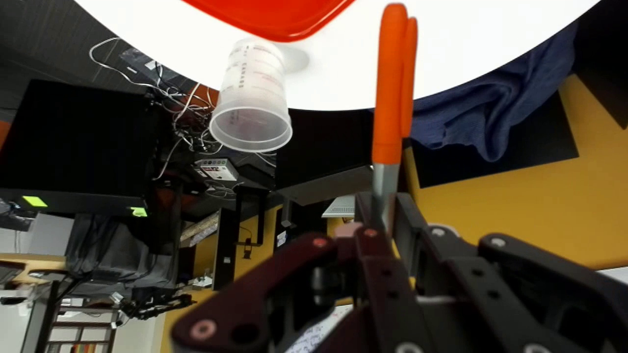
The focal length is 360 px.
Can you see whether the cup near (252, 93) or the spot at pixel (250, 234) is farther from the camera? The spot at pixel (250, 234)
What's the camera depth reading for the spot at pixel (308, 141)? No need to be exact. 5 ft
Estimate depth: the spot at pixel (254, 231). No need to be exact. 9 ft
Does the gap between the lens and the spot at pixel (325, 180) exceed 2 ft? Yes
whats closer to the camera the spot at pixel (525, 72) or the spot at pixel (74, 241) The spot at pixel (525, 72)
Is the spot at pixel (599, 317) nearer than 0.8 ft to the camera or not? Yes
